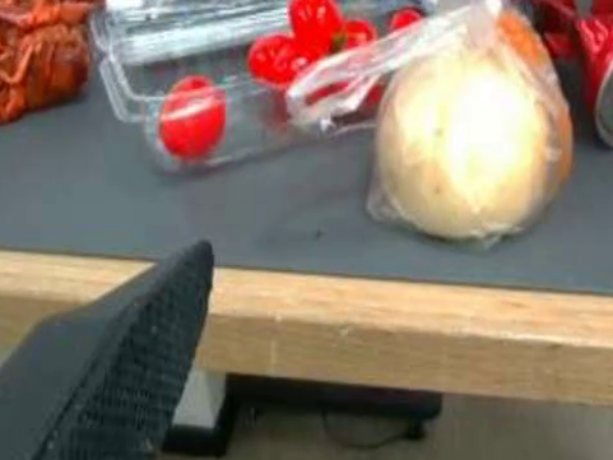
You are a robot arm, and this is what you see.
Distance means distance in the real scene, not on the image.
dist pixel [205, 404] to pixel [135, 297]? 113 cm
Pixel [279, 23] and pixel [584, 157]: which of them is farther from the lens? Pixel [279, 23]
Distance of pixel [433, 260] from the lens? 24 cm
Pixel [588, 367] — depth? 20 cm
